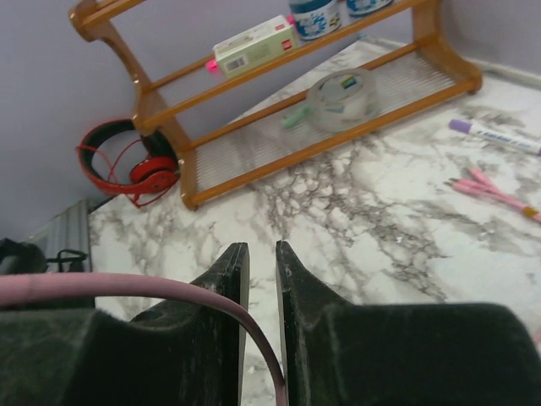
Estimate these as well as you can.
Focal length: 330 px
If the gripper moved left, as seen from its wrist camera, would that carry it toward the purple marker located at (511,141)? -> No
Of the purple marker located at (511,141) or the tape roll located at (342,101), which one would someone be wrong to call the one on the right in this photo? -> The tape roll
